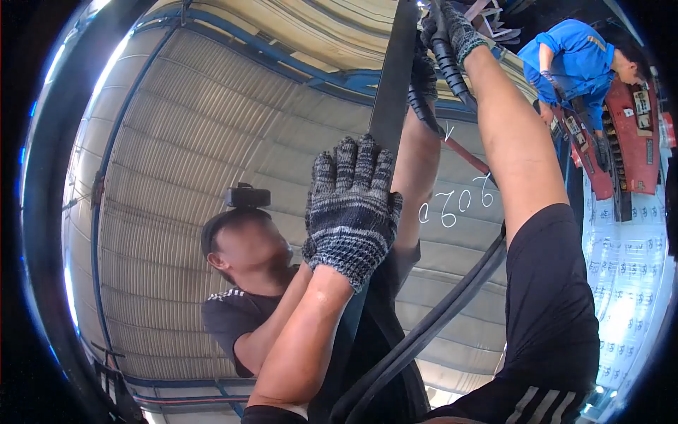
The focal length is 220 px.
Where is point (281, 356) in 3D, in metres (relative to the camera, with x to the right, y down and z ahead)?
(-0.093, 0.196, 0.220)

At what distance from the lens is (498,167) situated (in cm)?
21.2

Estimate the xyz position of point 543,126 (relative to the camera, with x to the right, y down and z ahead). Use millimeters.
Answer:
(217, -91, 160)

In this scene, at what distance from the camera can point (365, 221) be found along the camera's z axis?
0.256m

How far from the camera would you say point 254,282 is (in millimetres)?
787

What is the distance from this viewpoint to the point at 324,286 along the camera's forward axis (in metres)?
0.239

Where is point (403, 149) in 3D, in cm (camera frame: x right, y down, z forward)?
(13.2, -14.6, 53.6)

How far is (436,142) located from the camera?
47.8 centimetres

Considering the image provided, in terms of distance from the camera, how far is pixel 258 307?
0.577m

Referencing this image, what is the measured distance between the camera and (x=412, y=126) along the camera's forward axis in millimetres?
514

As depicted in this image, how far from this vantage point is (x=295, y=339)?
0.741ft

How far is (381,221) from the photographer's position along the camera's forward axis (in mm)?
263
